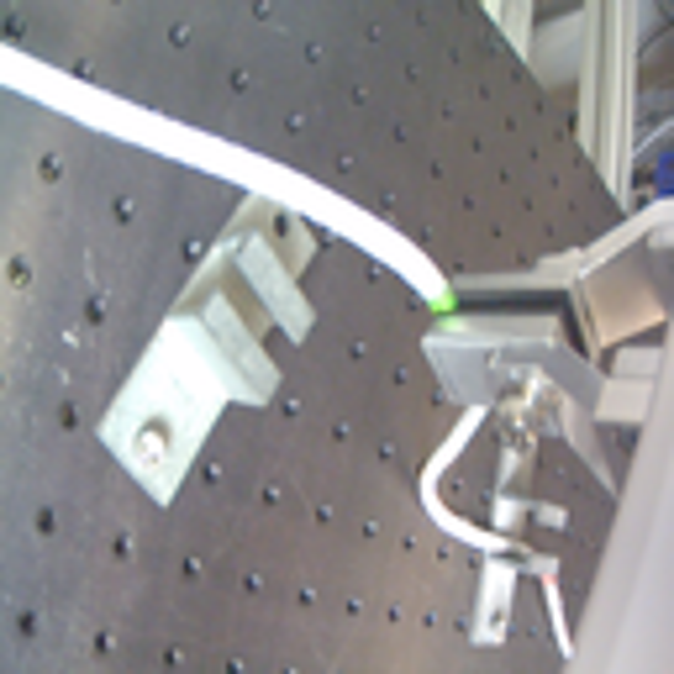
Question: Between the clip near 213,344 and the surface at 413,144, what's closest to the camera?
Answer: The clip near 213,344 is the nearer one.

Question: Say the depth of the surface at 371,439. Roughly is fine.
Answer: About 22 centimetres from the camera.

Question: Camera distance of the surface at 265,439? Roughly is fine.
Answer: The surface at 265,439 sits about 19 centimetres away.

